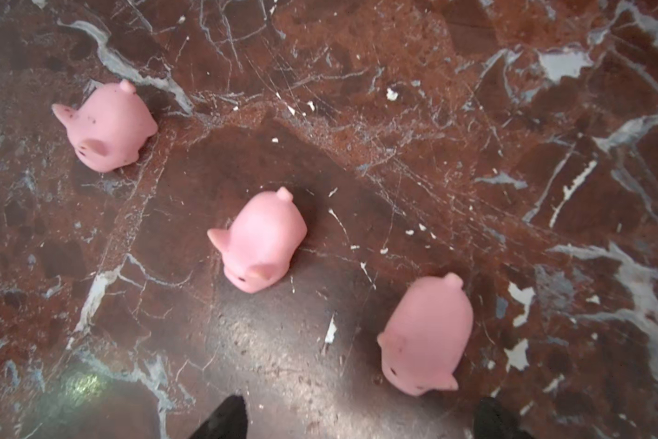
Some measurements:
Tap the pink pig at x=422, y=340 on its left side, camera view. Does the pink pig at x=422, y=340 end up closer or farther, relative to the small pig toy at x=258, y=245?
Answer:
farther
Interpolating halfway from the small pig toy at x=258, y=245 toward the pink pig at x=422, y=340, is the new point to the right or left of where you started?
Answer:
right
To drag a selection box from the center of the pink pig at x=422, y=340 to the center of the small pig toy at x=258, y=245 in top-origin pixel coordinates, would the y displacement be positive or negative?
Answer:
negative
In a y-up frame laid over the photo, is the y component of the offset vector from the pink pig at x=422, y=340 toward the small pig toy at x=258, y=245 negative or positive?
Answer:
positive
